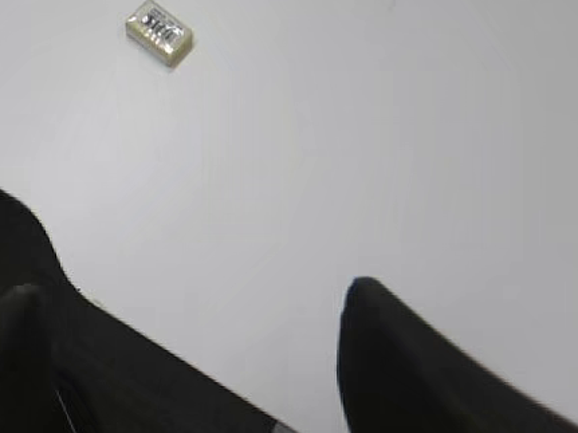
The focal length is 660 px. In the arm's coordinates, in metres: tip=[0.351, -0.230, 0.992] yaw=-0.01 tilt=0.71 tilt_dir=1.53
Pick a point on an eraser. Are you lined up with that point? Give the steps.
Eraser: pixel (158, 30)
Spot straight below the gripper: (180, 366)
Error right in the image ≈ -0.012 m
Error up in the image ≈ 0.173 m
Image right, in the arm's axes = (cos(yaw), sin(yaw)) = (cos(-0.01), sin(-0.01)) = (1.000, -0.010)
Image up, in the arm's axes = (-sin(yaw), cos(yaw)) = (0.010, 1.000)
Move = error right · image right + error up · image up = -0.012 · (1.000, -0.010) + 0.173 · (0.010, 1.000) = (-0.010, 0.173) m
New position = tip + move = (0.351, -0.230) + (-0.010, 0.173) = (0.341, -0.057) m
Distance to move = √((-0.010)² + 0.173²) = 0.173 m
Lined up (within 0.02 m)? 0.173 ≥ 0.02, so no
